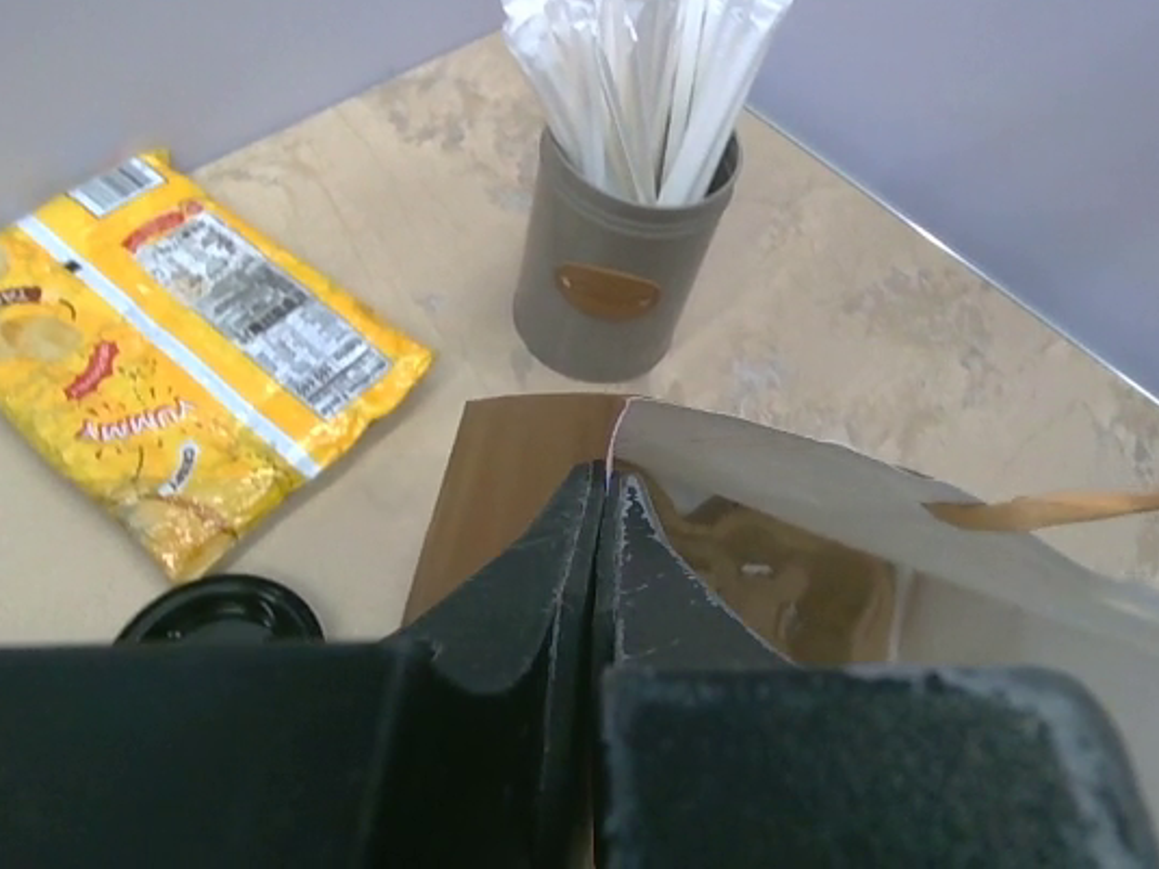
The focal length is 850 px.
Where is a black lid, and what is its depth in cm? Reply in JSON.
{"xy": [245, 610], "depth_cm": 38.9}
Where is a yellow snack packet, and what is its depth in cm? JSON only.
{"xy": [189, 371], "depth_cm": 43.8}
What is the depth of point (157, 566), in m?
0.41
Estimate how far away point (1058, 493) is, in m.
0.56
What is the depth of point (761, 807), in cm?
3.0
